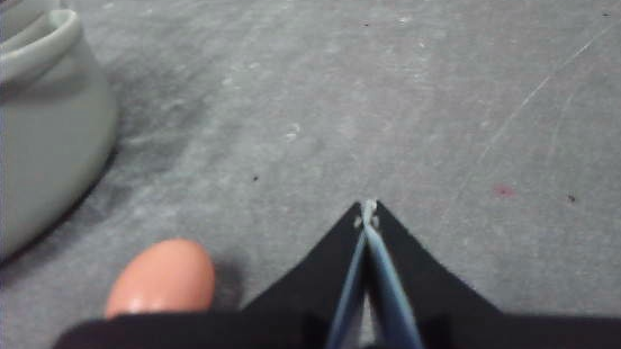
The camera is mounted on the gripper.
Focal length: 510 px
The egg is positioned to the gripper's left.
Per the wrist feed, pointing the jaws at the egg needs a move down.
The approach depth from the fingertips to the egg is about 71 millimeters.
